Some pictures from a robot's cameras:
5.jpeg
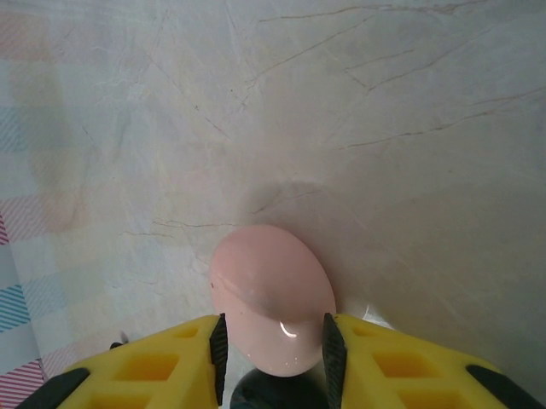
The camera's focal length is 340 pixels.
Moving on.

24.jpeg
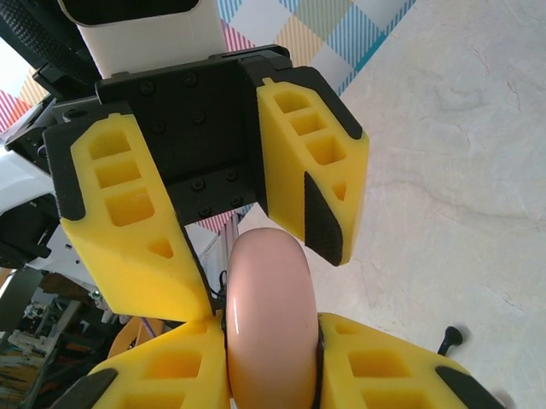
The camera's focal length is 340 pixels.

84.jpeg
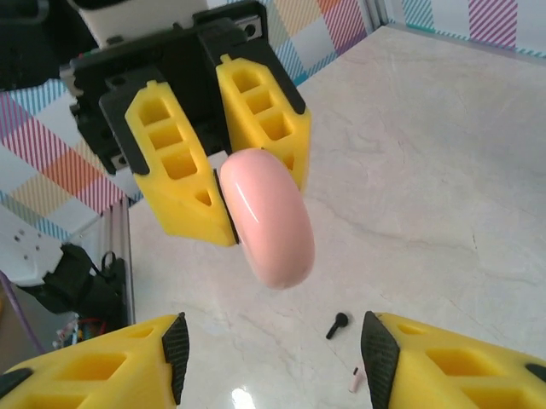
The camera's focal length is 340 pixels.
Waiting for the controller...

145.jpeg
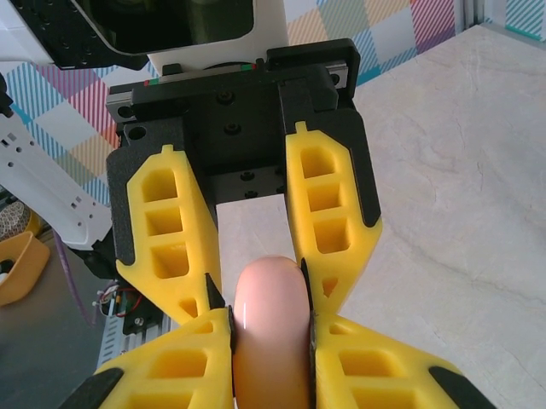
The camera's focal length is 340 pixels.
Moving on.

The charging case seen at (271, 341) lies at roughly 0.08 meters from the camera.
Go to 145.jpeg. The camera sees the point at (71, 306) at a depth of 0.64 meters.
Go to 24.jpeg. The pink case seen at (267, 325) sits 0.07 meters from the camera.
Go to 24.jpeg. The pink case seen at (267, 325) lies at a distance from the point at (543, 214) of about 0.32 meters.
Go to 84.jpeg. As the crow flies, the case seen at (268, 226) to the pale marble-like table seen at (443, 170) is 0.41 meters.
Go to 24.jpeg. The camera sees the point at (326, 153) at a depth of 0.11 meters.
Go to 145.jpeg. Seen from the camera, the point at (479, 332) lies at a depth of 0.33 meters.
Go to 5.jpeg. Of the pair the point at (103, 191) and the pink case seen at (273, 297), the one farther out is the point at (103, 191).
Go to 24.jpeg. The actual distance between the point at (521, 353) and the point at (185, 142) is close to 0.29 meters.
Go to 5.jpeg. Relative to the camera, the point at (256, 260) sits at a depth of 0.10 meters.
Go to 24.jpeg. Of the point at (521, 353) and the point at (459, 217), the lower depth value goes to the point at (521, 353).
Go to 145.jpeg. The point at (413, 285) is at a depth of 0.38 meters.
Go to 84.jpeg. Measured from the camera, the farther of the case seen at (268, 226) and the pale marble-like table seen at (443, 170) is the pale marble-like table.
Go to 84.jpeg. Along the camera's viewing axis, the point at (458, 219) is 0.38 meters out.
